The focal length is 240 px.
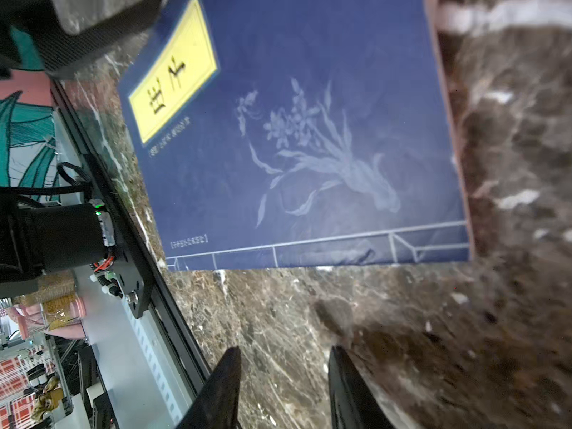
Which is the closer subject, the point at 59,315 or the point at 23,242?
the point at 23,242

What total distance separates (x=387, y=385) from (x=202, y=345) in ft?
0.47

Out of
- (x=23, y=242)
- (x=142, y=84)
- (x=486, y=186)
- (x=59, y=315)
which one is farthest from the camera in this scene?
(x=59, y=315)

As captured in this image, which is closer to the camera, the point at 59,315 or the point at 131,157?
the point at 131,157

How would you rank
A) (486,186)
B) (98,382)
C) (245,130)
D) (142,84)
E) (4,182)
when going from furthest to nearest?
(98,382) → (4,182) → (142,84) → (245,130) → (486,186)

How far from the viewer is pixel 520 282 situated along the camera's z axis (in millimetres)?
62

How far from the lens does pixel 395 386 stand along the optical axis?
0.09 m

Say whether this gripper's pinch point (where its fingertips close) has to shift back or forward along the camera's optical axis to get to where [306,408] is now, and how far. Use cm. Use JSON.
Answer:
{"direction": "forward", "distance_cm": 2.6}

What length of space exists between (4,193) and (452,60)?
1.063ft

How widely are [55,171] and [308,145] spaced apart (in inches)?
25.10

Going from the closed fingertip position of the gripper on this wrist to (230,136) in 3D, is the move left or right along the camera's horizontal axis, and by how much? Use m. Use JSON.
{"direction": "left", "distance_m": 0.022}

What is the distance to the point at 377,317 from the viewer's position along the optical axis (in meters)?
0.09

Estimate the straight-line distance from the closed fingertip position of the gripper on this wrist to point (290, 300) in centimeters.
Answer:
2.7

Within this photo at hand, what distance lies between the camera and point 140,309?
243mm

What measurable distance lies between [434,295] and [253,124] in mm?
85

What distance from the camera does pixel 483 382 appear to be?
6.9cm

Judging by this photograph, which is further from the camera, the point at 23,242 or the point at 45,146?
the point at 45,146

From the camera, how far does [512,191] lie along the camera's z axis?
61mm

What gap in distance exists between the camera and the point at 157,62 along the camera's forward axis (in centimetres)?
13.2

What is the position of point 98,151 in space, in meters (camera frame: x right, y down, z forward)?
(-0.221, -0.069, 0.281)

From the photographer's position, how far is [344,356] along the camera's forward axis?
3.30 inches

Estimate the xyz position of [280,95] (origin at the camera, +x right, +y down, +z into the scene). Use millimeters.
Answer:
(-2, -40, 87)

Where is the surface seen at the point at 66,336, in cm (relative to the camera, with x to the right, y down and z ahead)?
(-60.2, 31.3, 63.8)

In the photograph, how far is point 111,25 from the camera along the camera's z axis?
0.392 ft

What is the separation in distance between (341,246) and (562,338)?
2.23 inches

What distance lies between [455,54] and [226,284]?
142 mm

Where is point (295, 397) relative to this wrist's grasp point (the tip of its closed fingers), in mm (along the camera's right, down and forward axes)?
(8, 36, 30)
